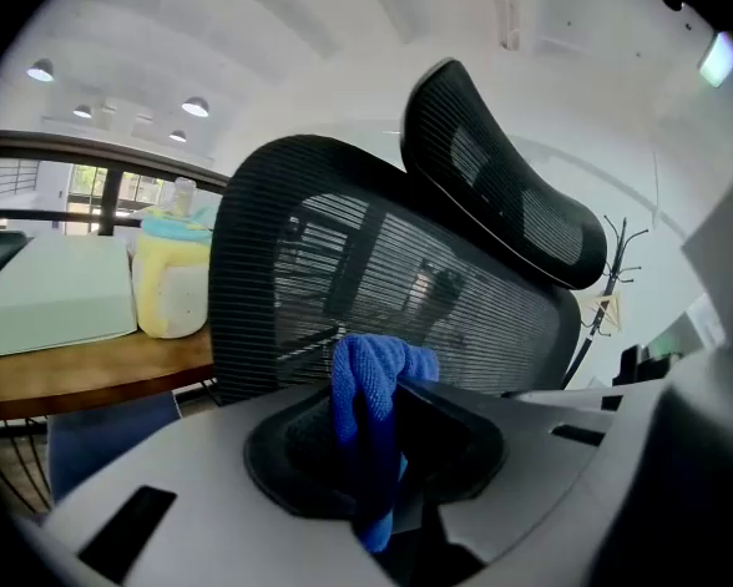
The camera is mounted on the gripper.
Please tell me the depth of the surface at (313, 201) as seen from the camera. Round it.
0.11 m
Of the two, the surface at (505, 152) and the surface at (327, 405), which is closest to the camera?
the surface at (327, 405)
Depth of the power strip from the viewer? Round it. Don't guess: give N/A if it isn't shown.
N/A
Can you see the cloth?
yes
